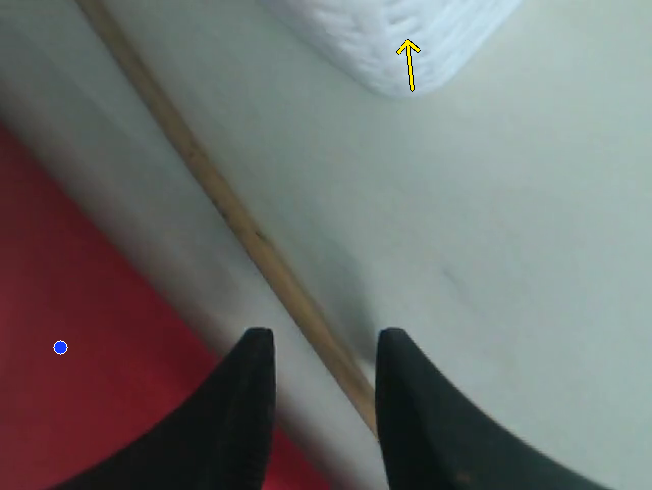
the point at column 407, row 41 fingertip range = 7.5 centimetres
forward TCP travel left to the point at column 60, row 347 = 3.0 centimetres
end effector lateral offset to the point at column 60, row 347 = 8.0 centimetres left
